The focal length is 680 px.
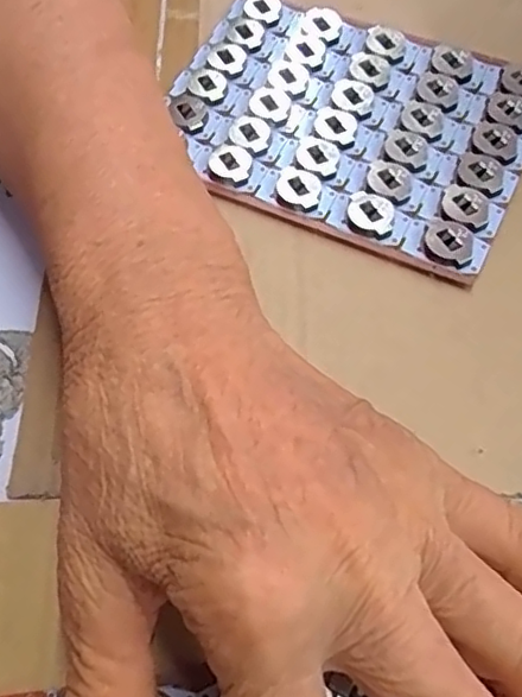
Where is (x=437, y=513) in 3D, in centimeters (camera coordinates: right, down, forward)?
(4.2, 4.0, 16.7)

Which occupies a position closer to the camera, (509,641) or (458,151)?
(509,641)

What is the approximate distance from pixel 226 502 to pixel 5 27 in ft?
0.581

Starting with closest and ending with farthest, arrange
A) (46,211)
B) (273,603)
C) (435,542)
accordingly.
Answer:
(273,603)
(435,542)
(46,211)

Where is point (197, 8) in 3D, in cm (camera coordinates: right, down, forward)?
(-3.1, -16.4, 32.8)

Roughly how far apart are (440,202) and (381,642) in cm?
17.1

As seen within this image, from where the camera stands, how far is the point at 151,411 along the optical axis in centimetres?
15.9

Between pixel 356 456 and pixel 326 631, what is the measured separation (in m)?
0.040

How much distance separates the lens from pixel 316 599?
139 millimetres

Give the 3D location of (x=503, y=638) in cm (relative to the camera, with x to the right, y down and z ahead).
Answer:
(5.2, 6.3, 15.1)

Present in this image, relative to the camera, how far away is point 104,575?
16.1 centimetres

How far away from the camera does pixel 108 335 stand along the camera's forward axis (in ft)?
0.557

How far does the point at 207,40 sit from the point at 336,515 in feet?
0.796

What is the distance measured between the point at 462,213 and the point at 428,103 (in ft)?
0.184

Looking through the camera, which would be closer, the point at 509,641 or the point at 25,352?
the point at 509,641

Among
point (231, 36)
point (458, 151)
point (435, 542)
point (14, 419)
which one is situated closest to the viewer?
point (435, 542)

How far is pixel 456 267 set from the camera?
9.77 inches

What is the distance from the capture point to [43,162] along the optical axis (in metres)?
0.198

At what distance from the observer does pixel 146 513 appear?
0.497 ft

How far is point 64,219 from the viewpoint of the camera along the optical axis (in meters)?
0.184

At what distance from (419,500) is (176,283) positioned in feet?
0.267

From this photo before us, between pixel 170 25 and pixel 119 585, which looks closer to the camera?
pixel 119 585

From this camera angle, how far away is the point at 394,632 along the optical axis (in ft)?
0.474
